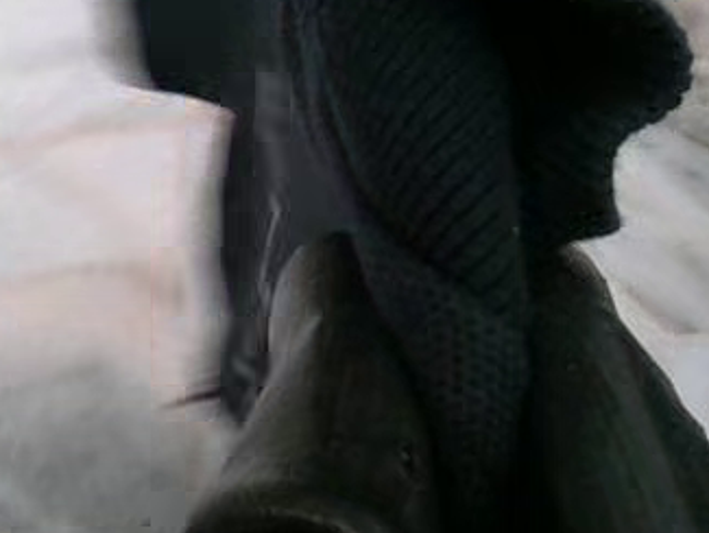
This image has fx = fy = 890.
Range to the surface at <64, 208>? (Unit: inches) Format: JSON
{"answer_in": 31.7}

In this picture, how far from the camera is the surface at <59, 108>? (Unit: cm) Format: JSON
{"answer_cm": 84.5}

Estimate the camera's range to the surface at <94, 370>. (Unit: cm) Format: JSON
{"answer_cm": 74.7}

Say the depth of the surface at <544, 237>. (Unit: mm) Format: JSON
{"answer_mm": 73}

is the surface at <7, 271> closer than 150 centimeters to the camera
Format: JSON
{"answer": true}

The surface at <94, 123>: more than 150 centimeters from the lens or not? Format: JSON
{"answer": false}

